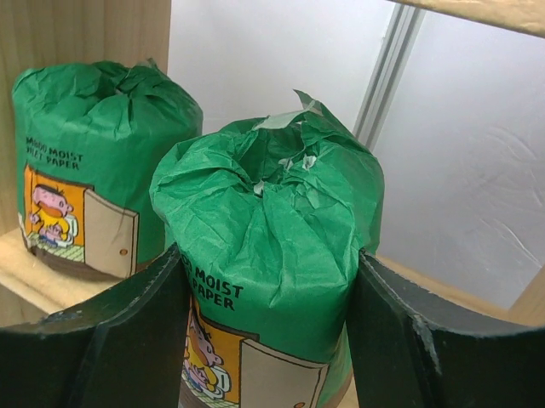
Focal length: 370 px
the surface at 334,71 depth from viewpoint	52.3 cm
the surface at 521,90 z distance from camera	36.8 cm
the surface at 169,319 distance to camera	9.8 cm
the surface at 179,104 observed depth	22.7 cm
